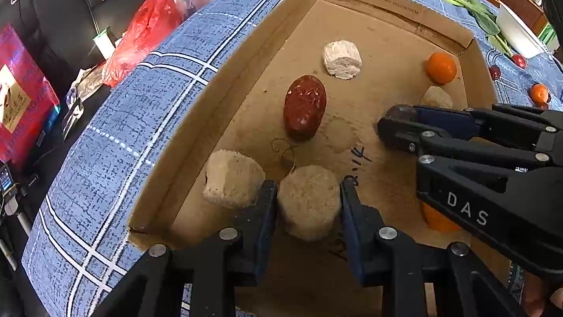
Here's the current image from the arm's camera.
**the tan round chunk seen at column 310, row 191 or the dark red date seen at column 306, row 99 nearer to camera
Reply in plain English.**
The tan round chunk is closer to the camera.

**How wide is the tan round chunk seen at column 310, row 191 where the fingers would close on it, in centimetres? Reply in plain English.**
Something like 2.7 cm.

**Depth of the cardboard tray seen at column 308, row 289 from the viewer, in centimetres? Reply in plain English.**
Looks like 10.7 cm.

